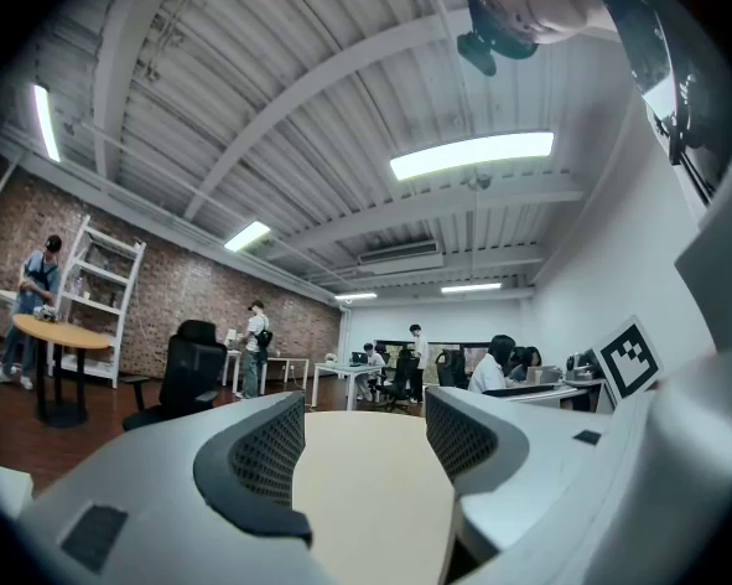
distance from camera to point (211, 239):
2685 mm
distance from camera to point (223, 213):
2477 mm
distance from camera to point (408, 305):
5420 mm
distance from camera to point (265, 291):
4072 mm
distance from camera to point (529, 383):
1393 mm
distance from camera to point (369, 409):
2986 mm
